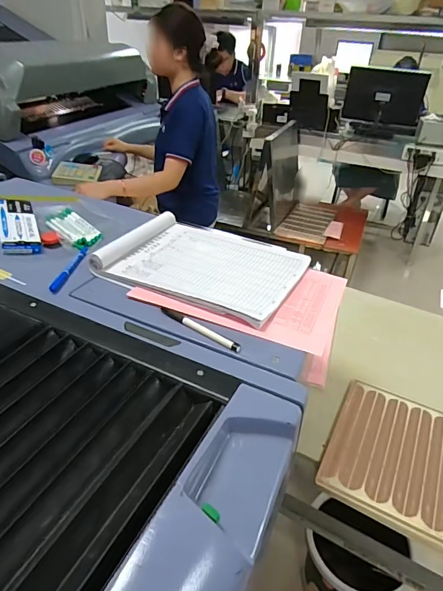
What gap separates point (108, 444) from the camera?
1.391ft

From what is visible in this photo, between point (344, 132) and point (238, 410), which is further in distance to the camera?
point (344, 132)

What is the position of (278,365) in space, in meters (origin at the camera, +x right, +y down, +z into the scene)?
(0.071, 0.086, 0.500)

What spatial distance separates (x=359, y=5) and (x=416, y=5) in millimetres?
294

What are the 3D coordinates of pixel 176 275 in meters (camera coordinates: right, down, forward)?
(-0.073, -0.032, 0.660)

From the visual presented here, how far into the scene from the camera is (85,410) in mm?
439

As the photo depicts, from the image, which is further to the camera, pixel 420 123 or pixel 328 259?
pixel 328 259

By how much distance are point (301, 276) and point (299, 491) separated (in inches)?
25.36

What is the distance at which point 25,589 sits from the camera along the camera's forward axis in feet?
1.010

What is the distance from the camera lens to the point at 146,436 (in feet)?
1.396

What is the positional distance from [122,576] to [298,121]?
2.755m

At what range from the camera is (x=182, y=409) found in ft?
1.529

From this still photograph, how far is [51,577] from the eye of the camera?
324 millimetres

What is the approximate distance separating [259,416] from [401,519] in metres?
0.311

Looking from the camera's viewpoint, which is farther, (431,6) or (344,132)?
(344,132)

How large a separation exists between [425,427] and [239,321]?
0.412 meters

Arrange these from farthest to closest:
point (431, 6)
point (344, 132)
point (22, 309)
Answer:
point (344, 132) > point (431, 6) > point (22, 309)

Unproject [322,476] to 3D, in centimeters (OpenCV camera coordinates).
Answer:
(15.4, 27.6, 61.8)

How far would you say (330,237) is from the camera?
2317 mm

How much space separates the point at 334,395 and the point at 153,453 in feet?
1.477

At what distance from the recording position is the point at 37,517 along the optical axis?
357mm

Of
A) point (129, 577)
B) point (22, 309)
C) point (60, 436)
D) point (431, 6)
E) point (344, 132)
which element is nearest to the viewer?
point (129, 577)

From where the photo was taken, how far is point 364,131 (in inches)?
103.57
